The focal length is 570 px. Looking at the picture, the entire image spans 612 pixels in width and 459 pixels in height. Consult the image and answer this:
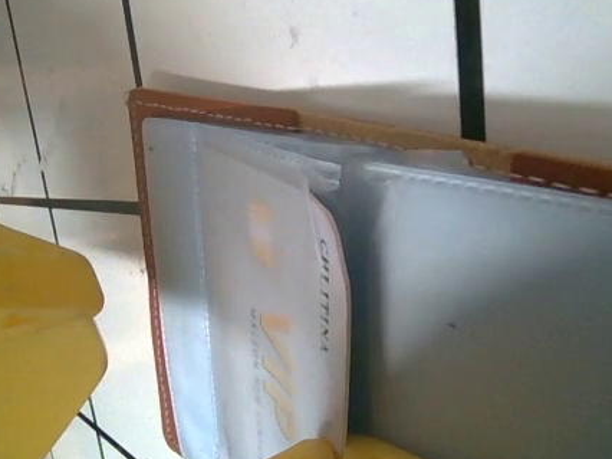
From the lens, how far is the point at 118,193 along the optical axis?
175mm

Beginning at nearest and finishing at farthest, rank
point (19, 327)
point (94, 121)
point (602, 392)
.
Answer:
point (602, 392) → point (19, 327) → point (94, 121)

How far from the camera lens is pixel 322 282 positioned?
83mm

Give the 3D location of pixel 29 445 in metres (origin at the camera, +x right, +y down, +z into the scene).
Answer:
(-0.051, 0.040, 0.103)

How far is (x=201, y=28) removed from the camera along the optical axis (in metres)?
0.122

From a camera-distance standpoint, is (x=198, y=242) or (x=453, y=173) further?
(x=198, y=242)

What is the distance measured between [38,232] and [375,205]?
0.216 m

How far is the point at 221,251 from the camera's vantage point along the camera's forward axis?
11.1 centimetres

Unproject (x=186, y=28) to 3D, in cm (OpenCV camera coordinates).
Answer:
(-2.6, -4.4, 12.7)

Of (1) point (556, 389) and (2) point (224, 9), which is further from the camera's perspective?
(2) point (224, 9)

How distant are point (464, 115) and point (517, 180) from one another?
16mm

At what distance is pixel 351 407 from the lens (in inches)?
3.50

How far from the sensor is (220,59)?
11.9 centimetres

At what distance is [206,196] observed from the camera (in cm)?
11.2

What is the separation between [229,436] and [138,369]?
77 millimetres

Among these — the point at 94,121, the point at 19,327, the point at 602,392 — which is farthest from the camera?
the point at 94,121

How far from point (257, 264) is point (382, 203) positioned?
0.031m

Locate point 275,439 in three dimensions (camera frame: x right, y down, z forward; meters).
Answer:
(-0.006, 0.040, 0.106)

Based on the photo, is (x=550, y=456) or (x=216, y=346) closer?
(x=550, y=456)

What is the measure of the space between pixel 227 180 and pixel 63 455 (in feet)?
0.893

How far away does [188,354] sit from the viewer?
136mm

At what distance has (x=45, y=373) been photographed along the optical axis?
106mm

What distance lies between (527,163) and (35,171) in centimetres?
22.0
